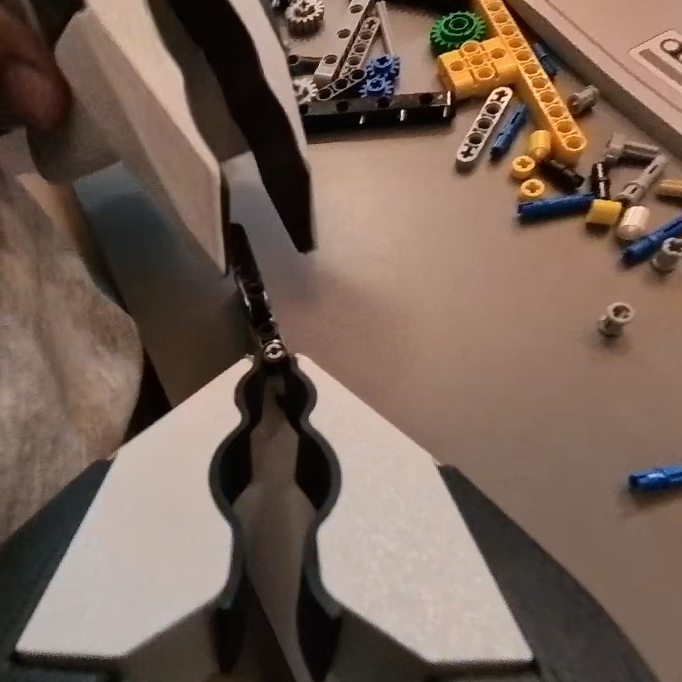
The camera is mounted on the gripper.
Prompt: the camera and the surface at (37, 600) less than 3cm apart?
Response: No.

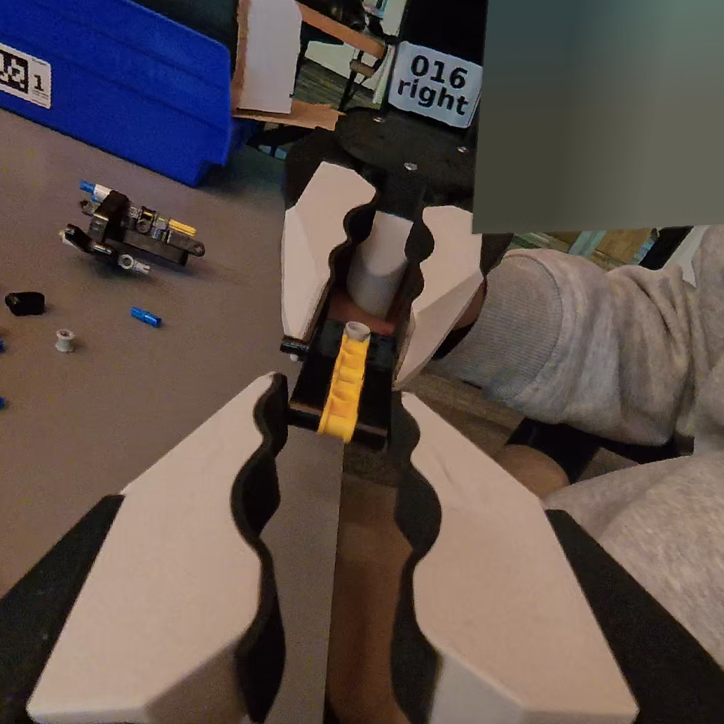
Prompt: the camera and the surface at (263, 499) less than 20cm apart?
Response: Yes.

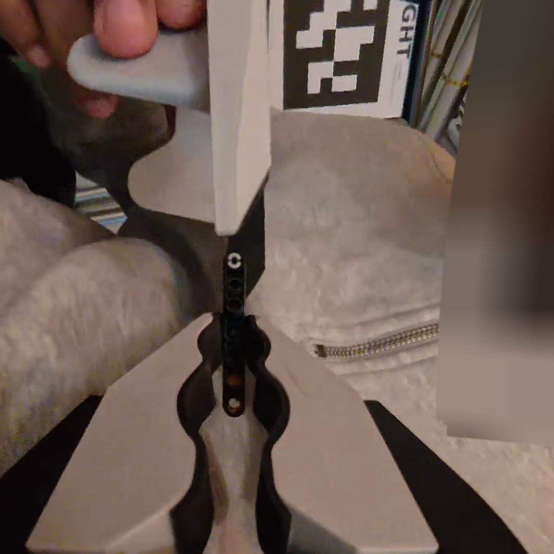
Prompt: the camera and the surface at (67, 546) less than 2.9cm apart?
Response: No.

